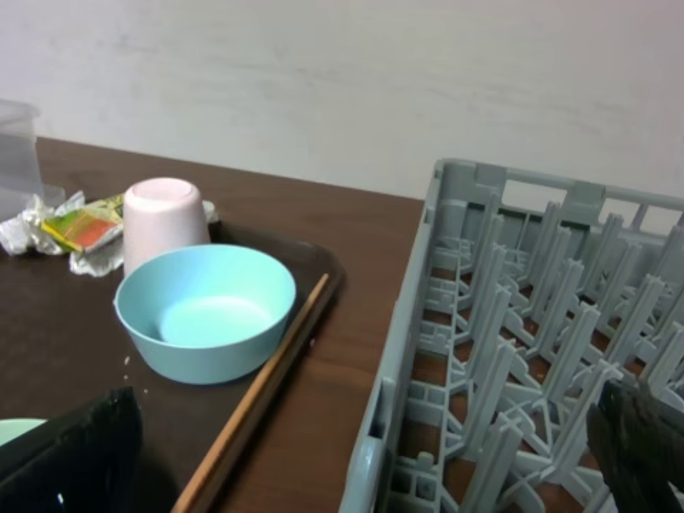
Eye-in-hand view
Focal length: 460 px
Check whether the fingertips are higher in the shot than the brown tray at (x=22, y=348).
No
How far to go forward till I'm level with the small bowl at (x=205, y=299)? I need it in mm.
250
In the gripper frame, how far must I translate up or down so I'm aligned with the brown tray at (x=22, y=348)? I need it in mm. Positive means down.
117
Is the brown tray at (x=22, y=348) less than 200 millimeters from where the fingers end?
No
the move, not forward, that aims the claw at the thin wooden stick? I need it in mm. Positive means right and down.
(-83, 136)
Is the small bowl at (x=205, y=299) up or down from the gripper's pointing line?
down
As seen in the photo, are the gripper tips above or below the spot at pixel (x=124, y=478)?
Above
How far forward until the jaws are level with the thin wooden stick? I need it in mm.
100
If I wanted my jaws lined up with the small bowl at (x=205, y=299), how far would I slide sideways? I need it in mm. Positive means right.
-124
